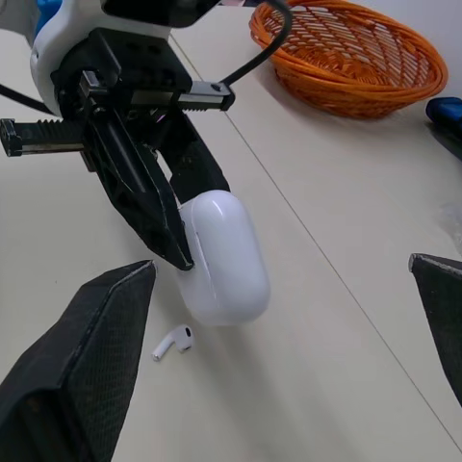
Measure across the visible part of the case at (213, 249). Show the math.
True size ≈ 4.8 cm
Edges: (198, 196), (235, 323)
Apparent size = √((235 − 198)² + (323 − 196)²) = 132 px
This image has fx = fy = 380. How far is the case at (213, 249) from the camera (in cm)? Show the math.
Distance = focal length × true size / apparent size = 380 × 4.8 / 132 = 13.8 cm
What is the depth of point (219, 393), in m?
0.25
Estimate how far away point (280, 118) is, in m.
0.47
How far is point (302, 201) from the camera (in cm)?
38.3
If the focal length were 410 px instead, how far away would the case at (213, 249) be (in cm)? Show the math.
Distance = focal length × true size / apparent size = 410 × 4.8 / 132 = 14.9 cm
